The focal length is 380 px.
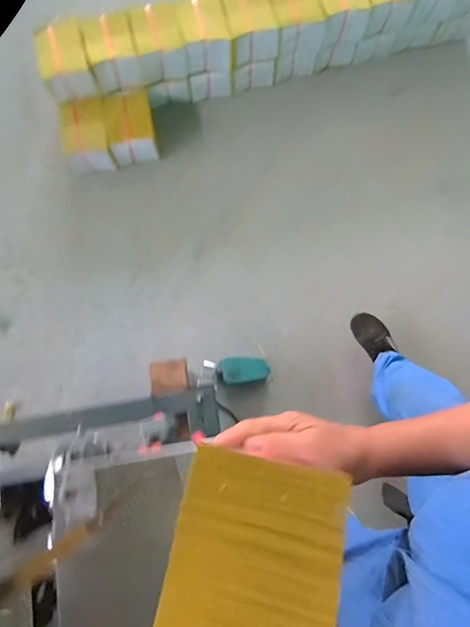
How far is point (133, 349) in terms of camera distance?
1269mm

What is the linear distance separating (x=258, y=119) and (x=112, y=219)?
2.244 ft

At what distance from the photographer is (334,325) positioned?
1.413m

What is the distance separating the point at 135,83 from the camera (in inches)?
51.47

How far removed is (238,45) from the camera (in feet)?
4.128

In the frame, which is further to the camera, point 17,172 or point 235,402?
point 17,172

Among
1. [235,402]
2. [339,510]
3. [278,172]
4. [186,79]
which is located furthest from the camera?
[278,172]

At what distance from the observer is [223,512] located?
0.280 m

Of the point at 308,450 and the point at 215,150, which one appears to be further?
the point at 215,150

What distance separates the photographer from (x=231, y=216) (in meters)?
1.452

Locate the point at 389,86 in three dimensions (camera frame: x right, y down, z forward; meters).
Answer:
(0.613, -0.898, 1.510)

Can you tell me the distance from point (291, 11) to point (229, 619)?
1604 millimetres

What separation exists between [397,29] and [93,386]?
5.350 feet

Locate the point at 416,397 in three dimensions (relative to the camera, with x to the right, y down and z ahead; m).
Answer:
(0.340, 0.157, 0.713)

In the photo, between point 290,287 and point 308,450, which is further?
point 290,287

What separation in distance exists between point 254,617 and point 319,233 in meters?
1.390

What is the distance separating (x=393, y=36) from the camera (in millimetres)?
1376

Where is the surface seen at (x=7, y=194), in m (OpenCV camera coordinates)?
(-0.924, -0.484, 1.551)

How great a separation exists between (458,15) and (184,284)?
4.414 ft

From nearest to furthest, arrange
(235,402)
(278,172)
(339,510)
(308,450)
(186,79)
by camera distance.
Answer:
(339,510) < (308,450) < (235,402) < (186,79) < (278,172)

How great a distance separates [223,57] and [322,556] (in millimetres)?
1461

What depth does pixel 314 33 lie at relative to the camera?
127.3 cm

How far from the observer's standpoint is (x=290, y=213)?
1.524 metres
